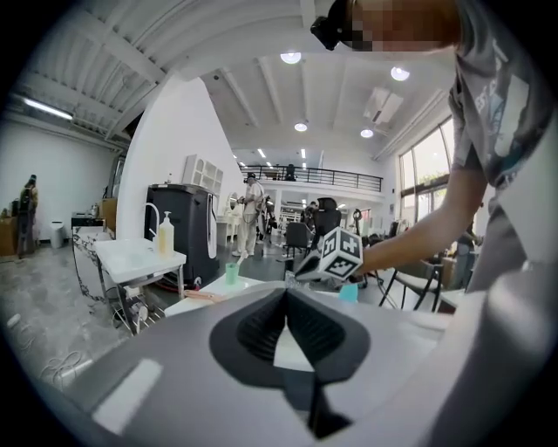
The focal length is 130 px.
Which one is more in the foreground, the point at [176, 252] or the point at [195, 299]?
The point at [195, 299].
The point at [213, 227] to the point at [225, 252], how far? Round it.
Around 1.4 m.
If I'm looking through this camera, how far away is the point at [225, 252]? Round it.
Around 2.7 m.
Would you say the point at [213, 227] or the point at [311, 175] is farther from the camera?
The point at [311, 175].
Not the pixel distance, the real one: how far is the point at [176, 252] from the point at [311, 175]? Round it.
Around 6.7 m.
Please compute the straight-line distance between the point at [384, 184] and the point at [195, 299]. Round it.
Around 7.8 m.
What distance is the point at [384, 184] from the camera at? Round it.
Around 5.5 m.
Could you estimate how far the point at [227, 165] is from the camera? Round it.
Around 3.6 m.
